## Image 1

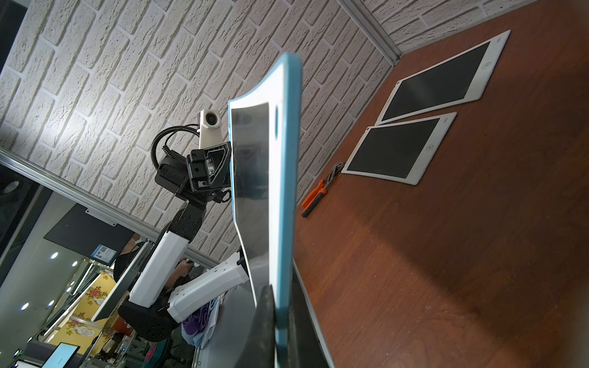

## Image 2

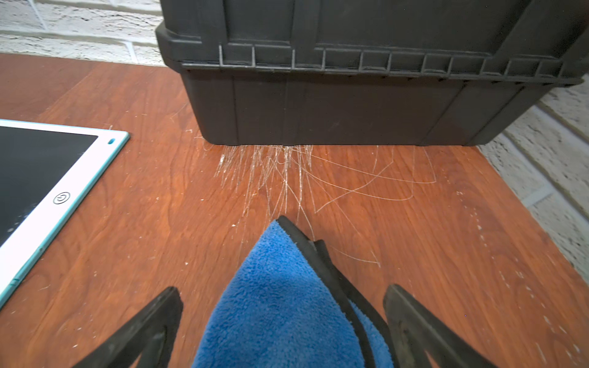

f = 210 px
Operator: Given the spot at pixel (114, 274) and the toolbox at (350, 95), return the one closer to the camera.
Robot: The spot at pixel (114, 274)
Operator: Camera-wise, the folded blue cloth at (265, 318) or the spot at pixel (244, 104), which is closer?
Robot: The folded blue cloth at (265, 318)
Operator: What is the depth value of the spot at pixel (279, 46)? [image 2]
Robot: 15.6 centimeters
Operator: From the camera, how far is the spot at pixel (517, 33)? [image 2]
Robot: 16.5 centimeters
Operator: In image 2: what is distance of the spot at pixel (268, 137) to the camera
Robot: 23.5 centimeters
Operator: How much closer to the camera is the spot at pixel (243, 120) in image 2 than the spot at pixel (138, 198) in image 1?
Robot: 53.1 centimeters
